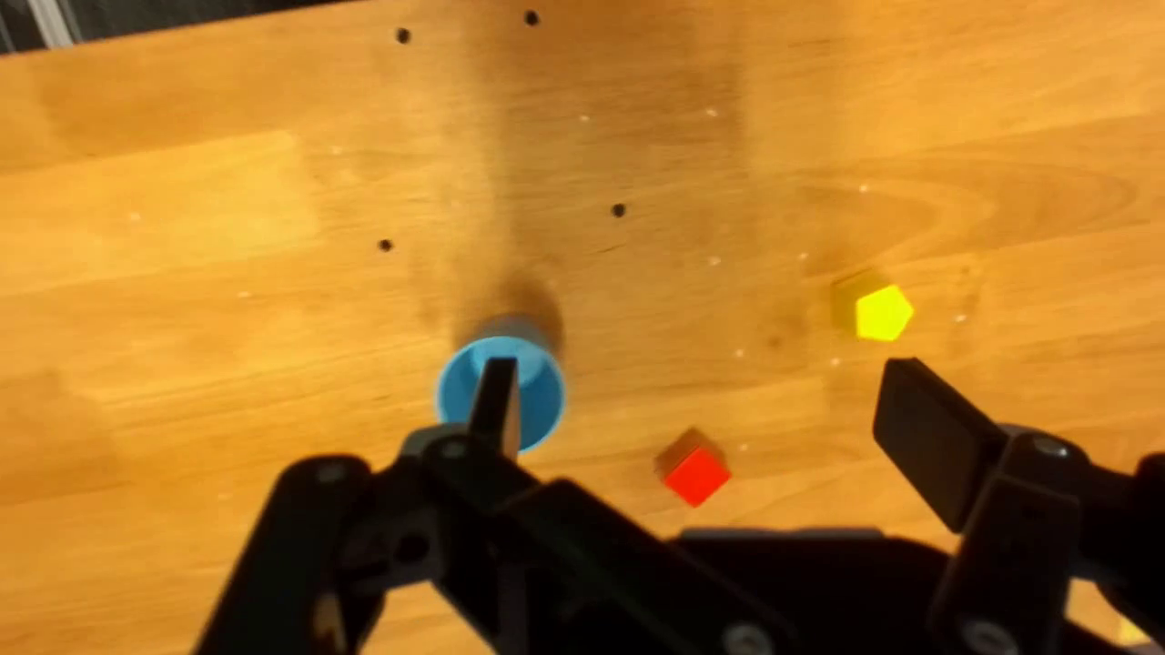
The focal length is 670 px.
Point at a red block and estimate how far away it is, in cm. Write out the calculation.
Pixel: (696, 475)
Edges: (672, 443), (715, 491)
Size in pixels = sqrt((715 - 672)^2 + (491 - 443)^2) = 64 px
Physical size ≈ 5.1 cm
Distance = focal length * physical size / size in pixels = 670 * 5.1 / 64 = 53.4 cm
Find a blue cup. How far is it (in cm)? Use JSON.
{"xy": [541, 392], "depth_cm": 47.3}
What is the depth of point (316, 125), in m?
0.46
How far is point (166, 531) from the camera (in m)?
0.54
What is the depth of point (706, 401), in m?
0.53
